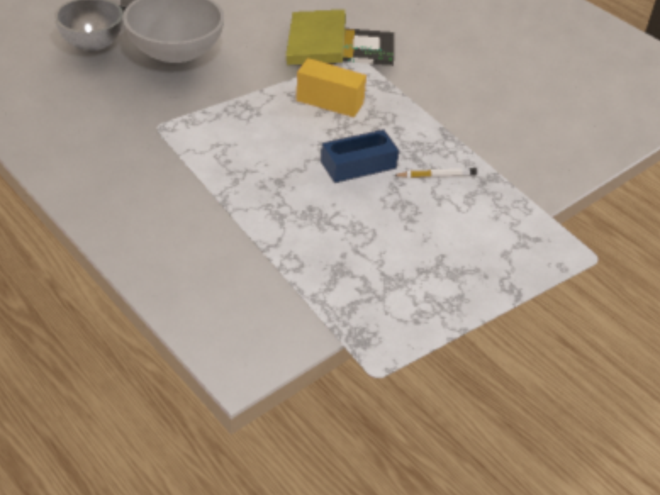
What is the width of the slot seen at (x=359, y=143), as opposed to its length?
2 centimeters

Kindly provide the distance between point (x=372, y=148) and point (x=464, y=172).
11 centimeters

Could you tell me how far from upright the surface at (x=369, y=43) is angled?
90°

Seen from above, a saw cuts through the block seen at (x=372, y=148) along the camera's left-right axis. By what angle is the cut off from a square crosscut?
63°

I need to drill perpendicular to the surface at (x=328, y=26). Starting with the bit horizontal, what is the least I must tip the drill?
81°

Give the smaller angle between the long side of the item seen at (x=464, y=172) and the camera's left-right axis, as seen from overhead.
8°

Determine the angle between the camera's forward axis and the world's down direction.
45°

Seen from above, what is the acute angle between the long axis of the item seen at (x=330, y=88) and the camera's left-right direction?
22°

